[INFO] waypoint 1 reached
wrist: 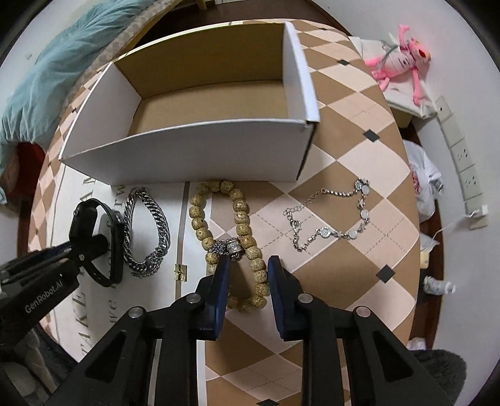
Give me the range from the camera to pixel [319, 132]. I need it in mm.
146
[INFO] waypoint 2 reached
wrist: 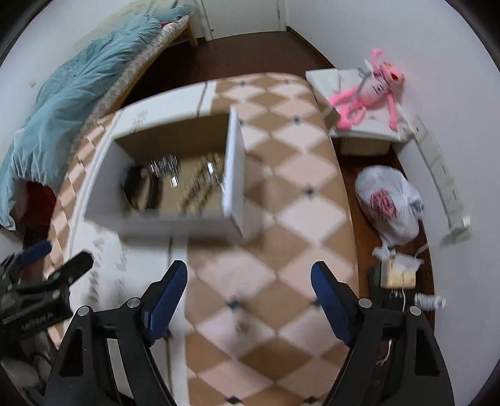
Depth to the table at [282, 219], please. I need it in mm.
205
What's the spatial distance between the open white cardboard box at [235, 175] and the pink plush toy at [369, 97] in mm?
725
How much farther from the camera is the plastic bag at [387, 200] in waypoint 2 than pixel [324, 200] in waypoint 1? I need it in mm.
316
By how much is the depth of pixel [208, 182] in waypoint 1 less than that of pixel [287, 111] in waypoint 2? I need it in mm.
120
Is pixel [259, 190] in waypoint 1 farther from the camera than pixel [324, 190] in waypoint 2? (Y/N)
N
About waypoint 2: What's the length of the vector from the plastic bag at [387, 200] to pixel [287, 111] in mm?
409
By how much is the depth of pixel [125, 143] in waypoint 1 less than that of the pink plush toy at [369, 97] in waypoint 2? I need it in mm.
446
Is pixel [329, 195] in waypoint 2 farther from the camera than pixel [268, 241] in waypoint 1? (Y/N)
Y
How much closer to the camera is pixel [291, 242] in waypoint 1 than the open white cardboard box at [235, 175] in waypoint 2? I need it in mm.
32
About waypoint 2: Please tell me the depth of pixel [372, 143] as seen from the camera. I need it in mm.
577
